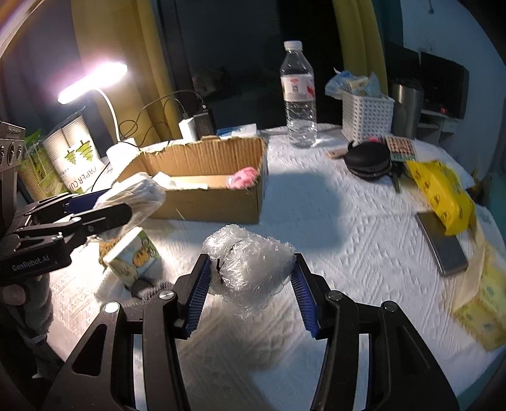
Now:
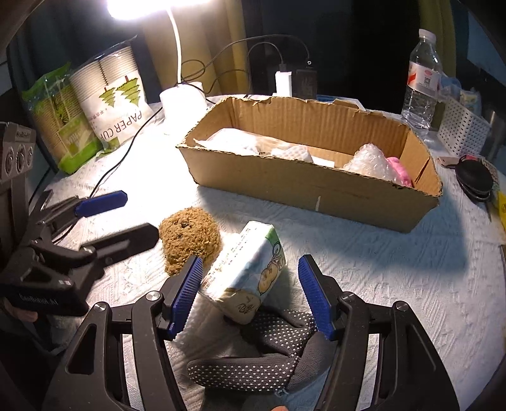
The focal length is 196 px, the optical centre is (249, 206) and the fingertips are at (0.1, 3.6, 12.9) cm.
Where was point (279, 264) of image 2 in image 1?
[150, 252]
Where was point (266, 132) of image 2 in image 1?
[169, 172]
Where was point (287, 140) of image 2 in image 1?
[182, 174]
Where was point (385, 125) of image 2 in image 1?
[243, 145]
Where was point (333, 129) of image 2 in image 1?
[208, 159]
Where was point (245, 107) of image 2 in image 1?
[152, 157]
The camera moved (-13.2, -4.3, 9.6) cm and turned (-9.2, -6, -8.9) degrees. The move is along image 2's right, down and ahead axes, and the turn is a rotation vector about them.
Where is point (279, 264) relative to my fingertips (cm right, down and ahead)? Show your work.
Match in image 1: (150, 252)
Lens distortion: too large to triangulate
Estimated depth ≈ 14.3 cm
Right of the camera ≈ 2.3 cm
Down from the camera ≈ 4.4 cm
From the fingertips = (right, down, depth) - fingertips = (2.3, 4.4, 14.3) - (0.1, 3.6, 12.9) = (2.2, 0.8, 1.4) cm
Would the fingertips close on that exact spot? maybe
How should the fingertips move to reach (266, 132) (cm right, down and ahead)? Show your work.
Match in image 1: (169, 172)
Lens distortion: too large to triangulate
Estimated depth ≈ 26.9 cm
Right of the camera ≈ 2.4 cm
Down from the camera ≈ -10.8 cm
From the fingertips = (right, down, depth) - fingertips = (2.4, -10.8, 26.9) - (0.1, 3.6, 12.9) = (2.3, -14.4, 14.0) cm
Would the fingertips close on that exact spot? no
